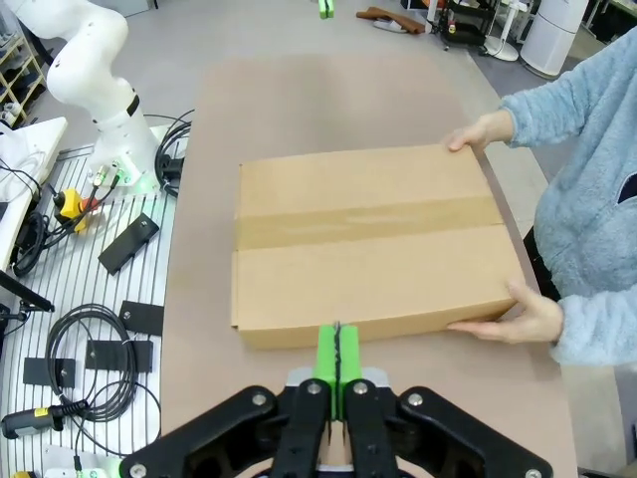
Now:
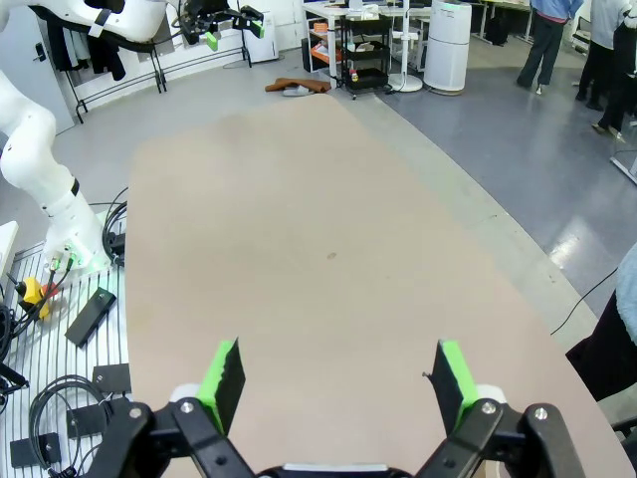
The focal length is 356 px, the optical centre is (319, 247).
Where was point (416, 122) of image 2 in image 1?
[502, 95]
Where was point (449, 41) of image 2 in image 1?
[557, 24]
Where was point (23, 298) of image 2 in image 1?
[60, 211]
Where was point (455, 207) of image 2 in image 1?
[518, 197]
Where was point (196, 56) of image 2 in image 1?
out of view
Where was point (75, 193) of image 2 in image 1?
[131, 113]
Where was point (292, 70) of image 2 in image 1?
[388, 2]
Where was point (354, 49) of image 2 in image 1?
[458, 1]
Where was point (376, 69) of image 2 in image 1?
[476, 27]
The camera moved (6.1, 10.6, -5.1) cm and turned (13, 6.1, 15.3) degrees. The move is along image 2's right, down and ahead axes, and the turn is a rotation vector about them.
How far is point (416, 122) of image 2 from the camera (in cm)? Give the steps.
Same point in image 1: (502, 95)
Lens distortion: too large to triangulate
Depth by eye ≈ 258.0 cm
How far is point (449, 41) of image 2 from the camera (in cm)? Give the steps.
Same point in image 1: (557, 24)
Lens distortion: too large to triangulate
Depth by eye ≈ 252.5 cm
